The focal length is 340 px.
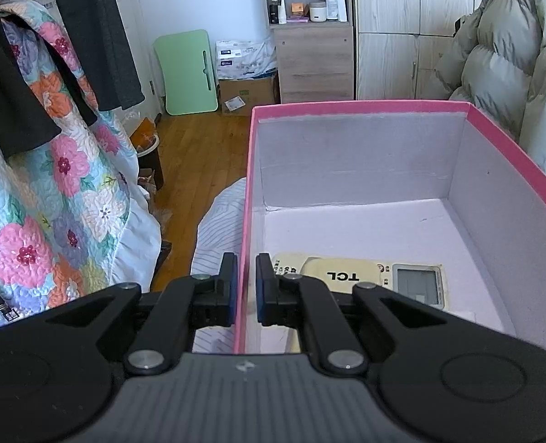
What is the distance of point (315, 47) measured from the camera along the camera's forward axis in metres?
1.725

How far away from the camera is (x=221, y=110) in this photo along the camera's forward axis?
2.228 metres

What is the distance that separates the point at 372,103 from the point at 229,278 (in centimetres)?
22.1

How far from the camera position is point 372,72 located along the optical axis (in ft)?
5.867

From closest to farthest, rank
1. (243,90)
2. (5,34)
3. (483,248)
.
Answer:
(483,248), (5,34), (243,90)

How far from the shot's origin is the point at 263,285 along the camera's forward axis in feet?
0.349

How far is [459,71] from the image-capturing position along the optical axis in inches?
41.92

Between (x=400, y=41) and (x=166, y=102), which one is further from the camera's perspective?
(x=166, y=102)

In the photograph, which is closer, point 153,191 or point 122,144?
point 122,144

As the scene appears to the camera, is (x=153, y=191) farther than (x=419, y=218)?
Yes

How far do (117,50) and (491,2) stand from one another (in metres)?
1.150

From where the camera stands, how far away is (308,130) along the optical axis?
28.4 cm

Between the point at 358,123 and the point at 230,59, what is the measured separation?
1.864 m

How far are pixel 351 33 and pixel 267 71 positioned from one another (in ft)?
1.913

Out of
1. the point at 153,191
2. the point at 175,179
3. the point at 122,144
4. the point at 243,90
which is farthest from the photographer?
the point at 243,90

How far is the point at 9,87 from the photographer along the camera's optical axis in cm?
54.2

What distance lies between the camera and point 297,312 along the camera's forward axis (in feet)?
0.308

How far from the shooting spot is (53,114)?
747mm

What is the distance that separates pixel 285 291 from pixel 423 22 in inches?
79.77

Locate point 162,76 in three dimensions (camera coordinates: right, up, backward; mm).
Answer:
(-773, 1011, -2153)

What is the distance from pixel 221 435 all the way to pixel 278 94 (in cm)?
217.5

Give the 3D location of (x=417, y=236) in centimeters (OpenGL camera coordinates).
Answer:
(13.6, -1.7, -30.2)

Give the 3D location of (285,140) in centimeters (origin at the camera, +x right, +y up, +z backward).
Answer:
(1.1, 7.0, -29.0)
